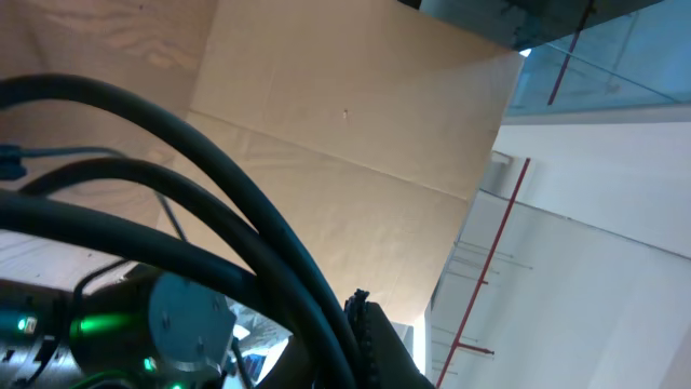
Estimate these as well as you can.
Please tell me whether point (460, 335) or point (22, 66) is farther from the camera.

Point (460, 335) is the farther one.

What depth would a depth sensor at the camera report for point (546, 158)?

Maybe 2.52 m.

Identify the one closer to the camera: point (75, 71) or point (612, 142).

That's point (75, 71).

Distance of point (116, 307) from the lens?

0.17 m.

Is point (561, 81) nearer than 4 m to the camera or not? Yes or no?

yes

